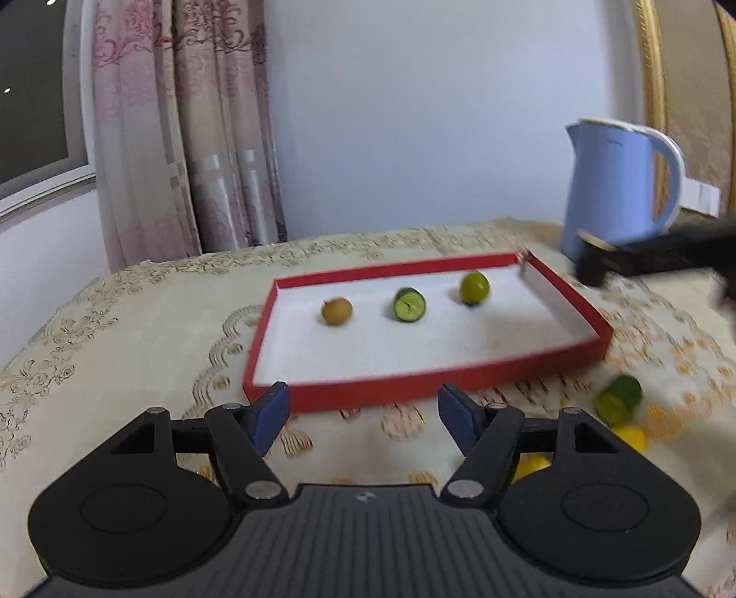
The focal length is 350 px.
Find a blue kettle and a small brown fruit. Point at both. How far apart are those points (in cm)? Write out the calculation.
Blue kettle: at (612, 190), depth: about 38.3 cm
Small brown fruit: at (336, 310), depth: about 34.1 cm
Difference across the image: about 42.1 cm
Depth difference = 38.3 - 34.1 = 4.2 cm
Straight-line distance = sqrt(difference across the image^2 + depth difference^2) = sqrt(42.1^2 + 4.2^2) = 42.3 cm
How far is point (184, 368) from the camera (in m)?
0.307
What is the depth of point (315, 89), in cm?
105.4
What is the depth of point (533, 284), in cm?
38.6
